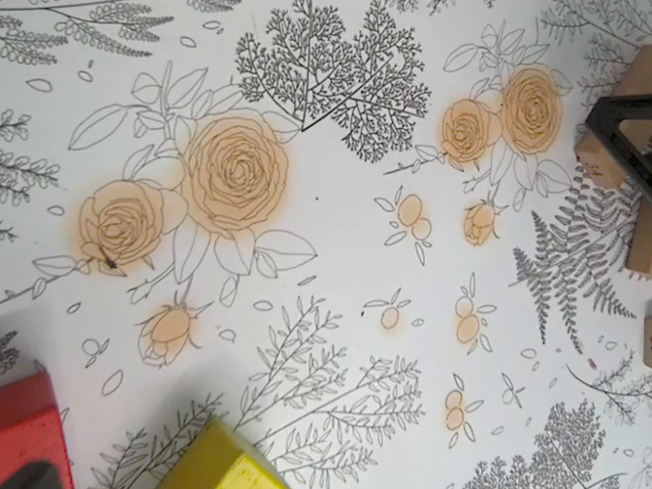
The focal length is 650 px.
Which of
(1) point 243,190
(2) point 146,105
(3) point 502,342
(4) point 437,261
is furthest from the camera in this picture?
(3) point 502,342

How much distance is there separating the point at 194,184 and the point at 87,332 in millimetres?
55

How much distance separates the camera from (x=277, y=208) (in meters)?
0.248

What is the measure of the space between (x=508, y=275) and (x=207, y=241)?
0.145 meters

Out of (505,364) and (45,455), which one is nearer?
(45,455)

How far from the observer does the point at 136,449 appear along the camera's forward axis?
241 millimetres

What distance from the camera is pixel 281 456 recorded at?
0.875ft

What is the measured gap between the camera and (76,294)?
0.726ft

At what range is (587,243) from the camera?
12.91 inches

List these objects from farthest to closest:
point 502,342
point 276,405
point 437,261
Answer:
point 502,342, point 437,261, point 276,405

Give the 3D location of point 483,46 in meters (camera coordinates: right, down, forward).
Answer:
(0.071, -0.083, 0.279)

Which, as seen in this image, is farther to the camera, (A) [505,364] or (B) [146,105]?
(A) [505,364]

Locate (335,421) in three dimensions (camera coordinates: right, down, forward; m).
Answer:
(0.005, 0.063, 0.275)

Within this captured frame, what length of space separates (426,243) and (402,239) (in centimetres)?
1.3

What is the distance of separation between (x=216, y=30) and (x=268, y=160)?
0.157 ft

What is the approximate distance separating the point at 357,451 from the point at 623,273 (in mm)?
169

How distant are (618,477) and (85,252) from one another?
29.7cm

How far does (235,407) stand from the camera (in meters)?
0.254

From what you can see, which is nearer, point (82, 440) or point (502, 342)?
point (82, 440)

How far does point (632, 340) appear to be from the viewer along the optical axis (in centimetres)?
35.5

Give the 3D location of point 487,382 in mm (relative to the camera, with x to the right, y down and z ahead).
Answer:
(75, 57, 310)

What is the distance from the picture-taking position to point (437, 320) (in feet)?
0.954

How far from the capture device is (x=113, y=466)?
23.8 cm
